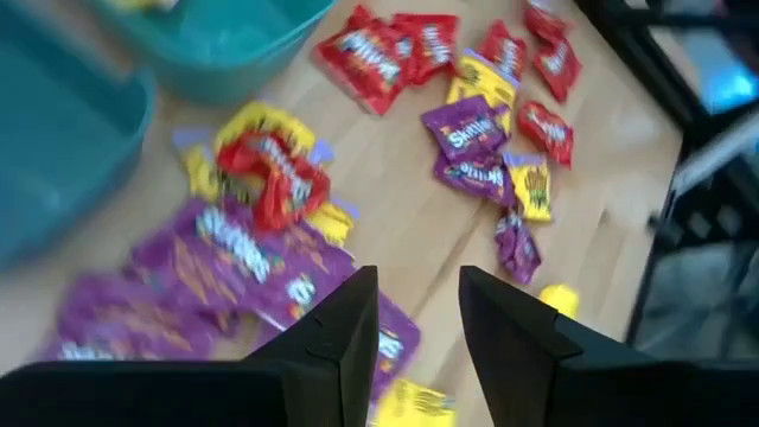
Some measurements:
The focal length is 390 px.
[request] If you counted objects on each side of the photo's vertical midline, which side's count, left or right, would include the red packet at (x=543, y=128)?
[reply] right
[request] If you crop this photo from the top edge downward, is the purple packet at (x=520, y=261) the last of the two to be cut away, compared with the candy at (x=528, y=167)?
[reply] yes
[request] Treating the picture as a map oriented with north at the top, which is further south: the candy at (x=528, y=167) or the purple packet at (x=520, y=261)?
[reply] the purple packet
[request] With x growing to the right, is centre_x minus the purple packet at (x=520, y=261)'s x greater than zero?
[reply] no
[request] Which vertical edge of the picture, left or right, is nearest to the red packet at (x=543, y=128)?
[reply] right
